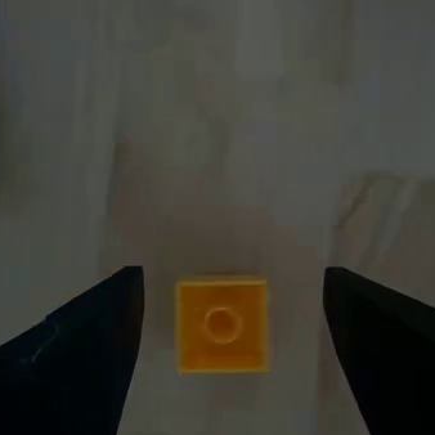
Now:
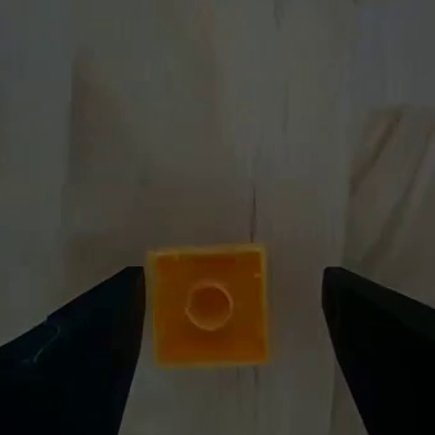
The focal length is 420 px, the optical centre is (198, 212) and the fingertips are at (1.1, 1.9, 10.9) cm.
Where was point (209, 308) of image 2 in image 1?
[221, 327]
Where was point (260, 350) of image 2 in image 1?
[260, 362]
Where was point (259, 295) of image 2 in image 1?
[260, 318]
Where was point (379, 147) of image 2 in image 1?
[355, 204]
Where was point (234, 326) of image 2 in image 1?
[240, 342]
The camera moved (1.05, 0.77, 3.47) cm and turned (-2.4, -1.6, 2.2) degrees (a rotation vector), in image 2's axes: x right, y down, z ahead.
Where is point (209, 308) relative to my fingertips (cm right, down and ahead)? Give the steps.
Same point in image 1: (221, 327)
Lens distortion: small
Without the rotation = (221, 327) rotated by (2.4, 1.6, -2.2) degrees = (237, 307)
Disparity in x = 237 − 209 = 28 px
Pixels from centre = 237 − 198 = 39 px
Depth = (focal length × move right − pixels from centre × move ahead) / disparity = (420 × 1.05 − 39 × 3.47) / 28 = (441 − 135.33) / 28 = 305.67 / 28 = 10.9 cm
Right of the camera = (x − centre x) × depth / focal length = (209 − 198) × 10.9 / 420 = 0.3 cm
Down from the camera = (y − centre y) × depth / focal length = (308 − 212) × 10.9 / 420 = 2.5 cm
Offset = (right, down, depth) − fingertips = (0.3, 2.5, 10.9) − (1.1, 1.9, 10.9) = (-0.8, 0.6, 0.0) cm
Between the fingers? yes
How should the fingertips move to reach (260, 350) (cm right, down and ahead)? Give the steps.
Same point in image 1: (260, 362)
Lens distortion: small
Without the rotation = (260, 362) rotated by (2.4, 1.6, -2.2) degrees = (276, 340)
Disparity in x = 276 − 260 = 16 px
Pixels from centre = 276 − 198 = 78 px
Depth = (focal length × move right − pixels from centre × move ahead) / disparity = (420 × 1.05 − 78 × 3.47) / 16 = (441 − 270.66) / 16 = 170.34 / 16 = 10.6 cm
Right of the camera = (x − centre x) × depth / focal length = (260 − 198) × 10.6 / 420 = 1.6 cm
Down from the camera = (y − centre y) × depth / focal length = (350 − 212) × 10.6 / 420 = 3.5 cm
Offset = (right, down, depth) − fingertips = (1.6, 3.5, 10.6) − (1.1, 1.9, 10.9) = (0.5, 1.6, -0.3) cm
Between the fingers? maybe
